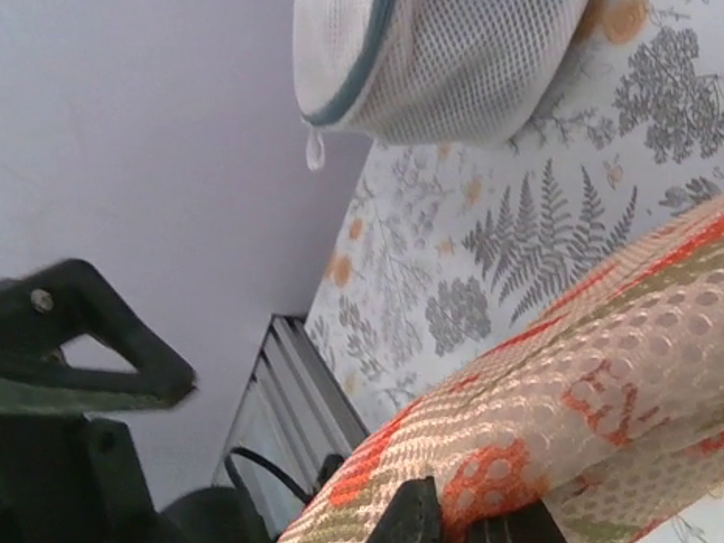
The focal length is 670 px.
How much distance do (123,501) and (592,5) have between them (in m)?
0.355

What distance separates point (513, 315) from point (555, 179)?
0.084 m

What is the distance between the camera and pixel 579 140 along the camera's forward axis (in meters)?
0.369

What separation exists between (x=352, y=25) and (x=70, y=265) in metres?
0.184

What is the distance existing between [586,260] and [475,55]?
0.126 m

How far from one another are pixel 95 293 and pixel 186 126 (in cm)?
40.2

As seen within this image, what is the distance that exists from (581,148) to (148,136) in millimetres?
382

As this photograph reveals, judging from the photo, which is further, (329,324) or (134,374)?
(329,324)

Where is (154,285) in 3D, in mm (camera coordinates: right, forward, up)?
(-190, 656, -13)

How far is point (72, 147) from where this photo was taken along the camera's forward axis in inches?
22.82

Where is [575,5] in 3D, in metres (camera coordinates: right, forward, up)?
(0.115, 0.349, 0.144)

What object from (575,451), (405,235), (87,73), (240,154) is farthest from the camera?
(240,154)

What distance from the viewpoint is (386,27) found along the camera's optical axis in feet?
1.094

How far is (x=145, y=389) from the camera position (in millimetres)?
193

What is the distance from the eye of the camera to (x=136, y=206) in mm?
619

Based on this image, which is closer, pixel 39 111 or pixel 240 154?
pixel 39 111

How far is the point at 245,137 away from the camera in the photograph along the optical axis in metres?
0.624

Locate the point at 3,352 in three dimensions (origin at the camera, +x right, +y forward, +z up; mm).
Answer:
(-100, 203, -23)

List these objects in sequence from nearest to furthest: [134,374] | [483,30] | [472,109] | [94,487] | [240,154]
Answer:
[134,374], [94,487], [483,30], [472,109], [240,154]

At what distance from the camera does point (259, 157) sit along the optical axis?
638 mm

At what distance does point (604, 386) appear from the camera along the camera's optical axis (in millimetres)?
76

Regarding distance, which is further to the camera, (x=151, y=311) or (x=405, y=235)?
(x=151, y=311)

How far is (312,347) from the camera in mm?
665
